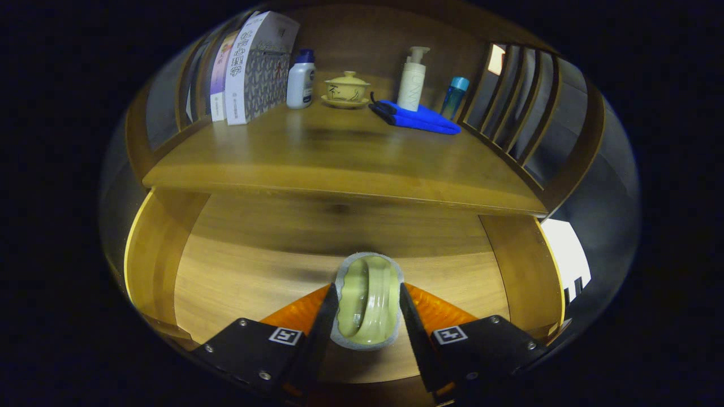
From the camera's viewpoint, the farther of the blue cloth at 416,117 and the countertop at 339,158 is the blue cloth.
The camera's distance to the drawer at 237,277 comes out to 17.0cm.
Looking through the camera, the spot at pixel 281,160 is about 14.1cm away.
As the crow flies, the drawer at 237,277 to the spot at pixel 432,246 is 26.5cm.
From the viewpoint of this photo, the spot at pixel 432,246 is 25.1cm away.
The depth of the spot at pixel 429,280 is 21.3cm.
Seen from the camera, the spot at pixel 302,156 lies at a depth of 15.0cm.
